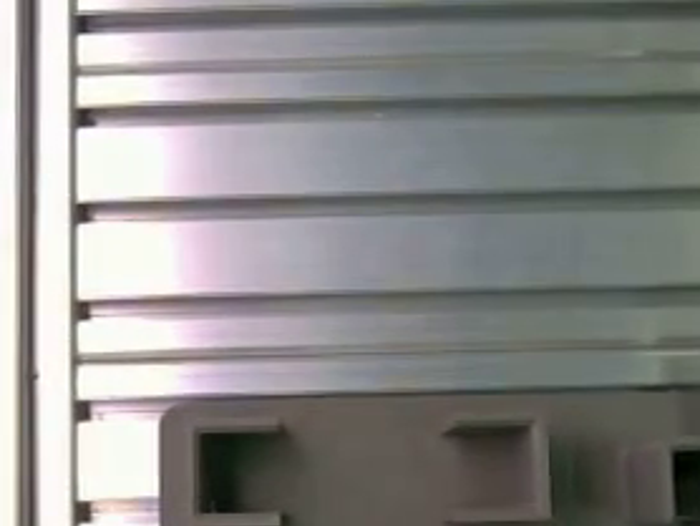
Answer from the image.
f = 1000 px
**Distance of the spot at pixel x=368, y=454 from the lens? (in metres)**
0.381 m

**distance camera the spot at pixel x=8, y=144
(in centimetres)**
40.9 cm

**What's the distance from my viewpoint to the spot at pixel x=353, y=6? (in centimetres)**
43.2 cm

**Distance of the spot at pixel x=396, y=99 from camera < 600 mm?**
yes

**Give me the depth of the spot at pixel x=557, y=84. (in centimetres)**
42.7 cm

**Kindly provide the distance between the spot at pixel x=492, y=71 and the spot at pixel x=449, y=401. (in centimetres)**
13.8 cm

